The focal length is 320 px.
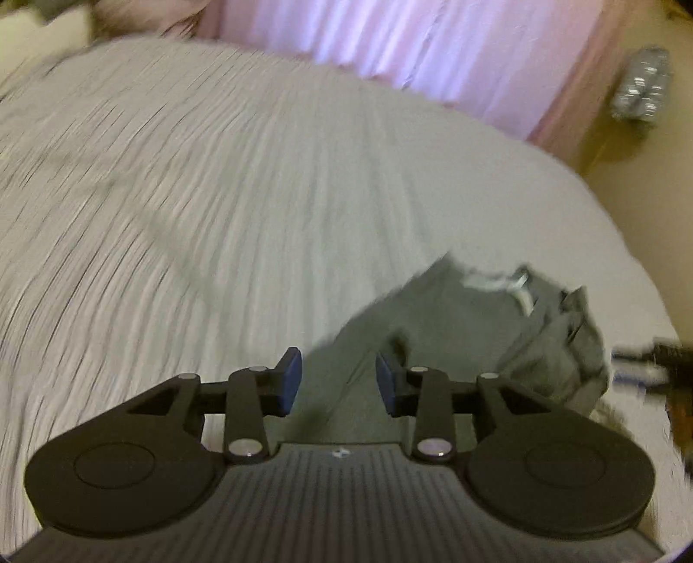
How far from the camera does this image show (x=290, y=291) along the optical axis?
262 millimetres

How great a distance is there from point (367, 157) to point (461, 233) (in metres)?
0.175

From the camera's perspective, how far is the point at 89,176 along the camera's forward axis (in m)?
0.248

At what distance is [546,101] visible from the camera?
3.811 ft

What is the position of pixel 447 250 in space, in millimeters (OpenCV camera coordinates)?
(121, -39, 369)

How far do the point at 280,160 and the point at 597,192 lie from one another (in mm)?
2004

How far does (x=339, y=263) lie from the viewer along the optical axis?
0.300m

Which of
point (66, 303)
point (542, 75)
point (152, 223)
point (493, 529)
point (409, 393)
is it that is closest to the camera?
point (493, 529)

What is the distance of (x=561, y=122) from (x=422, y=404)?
186.4cm

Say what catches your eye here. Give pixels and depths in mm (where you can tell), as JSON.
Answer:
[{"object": "bed", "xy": [217, 195], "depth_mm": 304}, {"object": "grey-green garment", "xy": [468, 321]}]

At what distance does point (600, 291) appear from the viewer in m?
0.478

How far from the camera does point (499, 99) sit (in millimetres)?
1174

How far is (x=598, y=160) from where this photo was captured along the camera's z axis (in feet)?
4.688

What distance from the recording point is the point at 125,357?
180 millimetres

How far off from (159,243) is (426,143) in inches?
20.16

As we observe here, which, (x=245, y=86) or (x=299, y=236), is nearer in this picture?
(x=299, y=236)

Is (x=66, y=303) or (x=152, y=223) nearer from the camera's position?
(x=66, y=303)

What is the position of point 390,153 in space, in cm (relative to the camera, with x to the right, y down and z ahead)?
(7.3, -20.8, 48.6)
